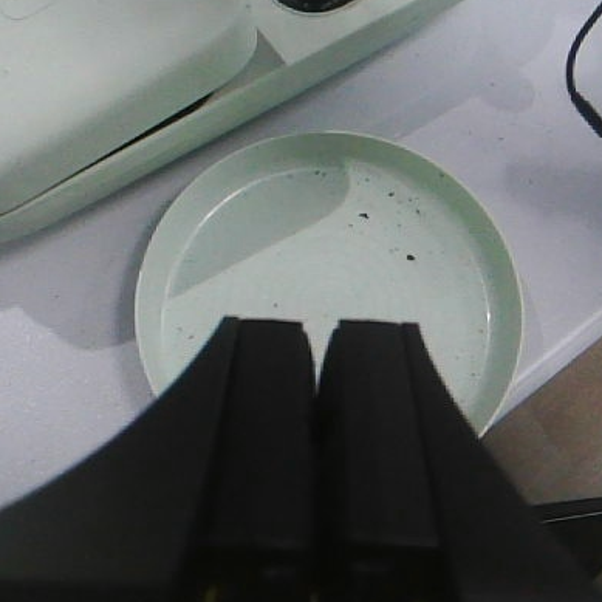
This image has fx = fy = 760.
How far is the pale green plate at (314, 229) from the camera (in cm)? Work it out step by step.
Physical size ≈ 18.3 cm
Opposite edges: (147, 251), (519, 294)
Size in pixels = √((519 - 147)² + (294 - 251)²) = 374 px
Depth = focal length · physical size / size in pixels = 760 · 18.3 / 374 = 37.2 cm
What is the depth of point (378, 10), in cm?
39.3
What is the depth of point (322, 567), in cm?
7.6
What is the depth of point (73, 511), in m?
0.069
